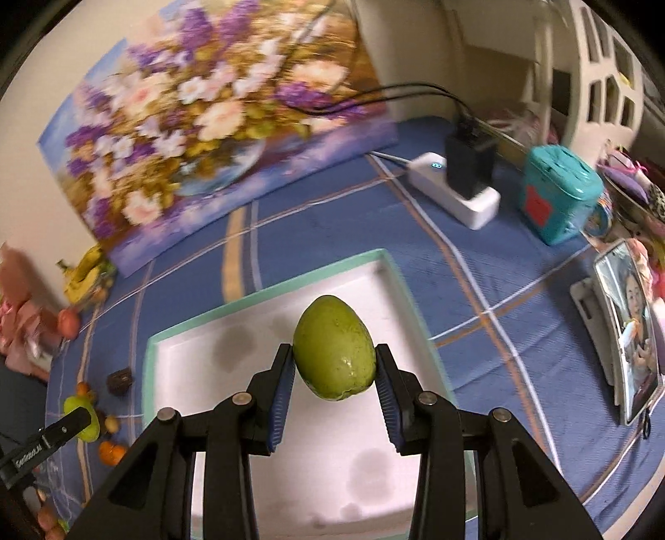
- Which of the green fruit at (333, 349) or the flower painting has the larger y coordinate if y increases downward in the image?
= the green fruit
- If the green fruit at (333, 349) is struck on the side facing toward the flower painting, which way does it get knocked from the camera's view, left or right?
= right
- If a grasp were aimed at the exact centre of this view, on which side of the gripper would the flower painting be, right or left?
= left
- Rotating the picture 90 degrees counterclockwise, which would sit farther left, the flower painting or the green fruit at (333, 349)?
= the flower painting
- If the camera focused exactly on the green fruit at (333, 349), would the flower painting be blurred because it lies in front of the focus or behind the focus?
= behind the focus
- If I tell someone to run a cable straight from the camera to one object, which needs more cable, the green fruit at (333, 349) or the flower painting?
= the flower painting
